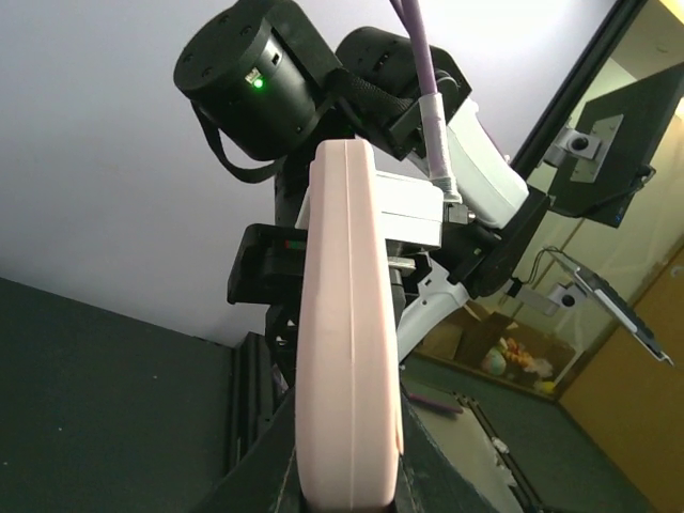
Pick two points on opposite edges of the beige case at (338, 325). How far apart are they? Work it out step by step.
Physical span ≈ 1.5 cm
Opposite edges: (300, 327), (394, 323)
Span in pixels = sqrt((394 - 300)^2 + (327 - 323)^2) = 94 px
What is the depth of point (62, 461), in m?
0.416
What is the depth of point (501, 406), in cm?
280.5
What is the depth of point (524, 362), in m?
3.222
